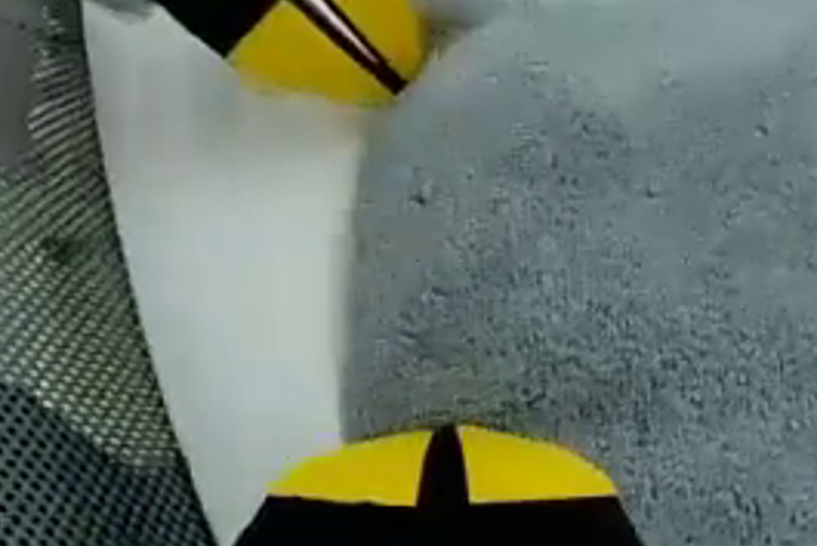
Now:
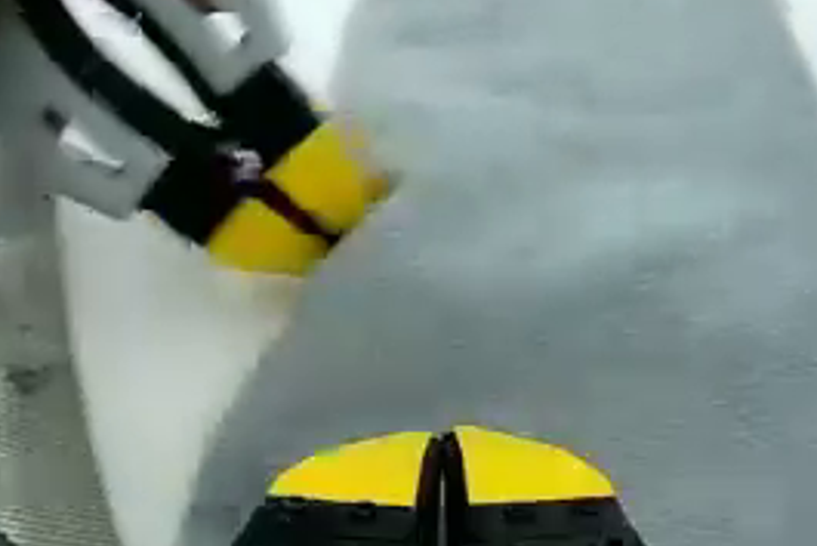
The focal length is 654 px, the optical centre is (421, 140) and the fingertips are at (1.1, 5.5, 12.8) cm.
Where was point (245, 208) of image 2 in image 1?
[278, 14]
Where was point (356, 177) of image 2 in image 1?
out of view
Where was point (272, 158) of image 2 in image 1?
out of view
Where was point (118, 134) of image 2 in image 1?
out of view
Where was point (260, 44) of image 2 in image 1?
out of view
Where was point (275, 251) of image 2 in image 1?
[314, 68]
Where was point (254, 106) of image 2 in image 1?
out of view
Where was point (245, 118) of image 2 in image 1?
out of view
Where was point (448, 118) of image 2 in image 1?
out of view
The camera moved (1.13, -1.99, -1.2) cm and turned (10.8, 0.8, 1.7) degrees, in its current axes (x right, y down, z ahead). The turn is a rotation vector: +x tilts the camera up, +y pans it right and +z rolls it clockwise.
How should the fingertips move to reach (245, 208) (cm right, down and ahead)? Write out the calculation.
In image 1: (278, 14)
Lens distortion: too large to triangulate
Depth by eye: about 16.9 cm
Right of the camera: about -4.7 cm
Down from the camera: about 1.8 cm
Offset = (right, down, depth) - fingertips = (-4.7, 1.8, 16.9) - (1.1, 5.5, 12.8) = (-5.8, -3.7, 4.1) cm
Would the fingertips close on that exact spot? no
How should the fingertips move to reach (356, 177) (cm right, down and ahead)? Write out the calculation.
In image 1: out of view, so can't triangulate
Depth by eye: about 17.7 cm
Right of the camera = (x - centre x) * depth / focal length = (356 - 421) * 17.7 / 654 = -1.8 cm
Down from the camera = (y - centre y) * depth / focal length = (177 - 140) * 17.7 / 654 = 1.0 cm
Offset = (right, down, depth) - fingertips = (-1.8, 1.0, 17.7) - (1.1, 5.5, 12.8) = (-2.9, -4.5, 4.9) cm
Would the fingertips close on that exact spot? no
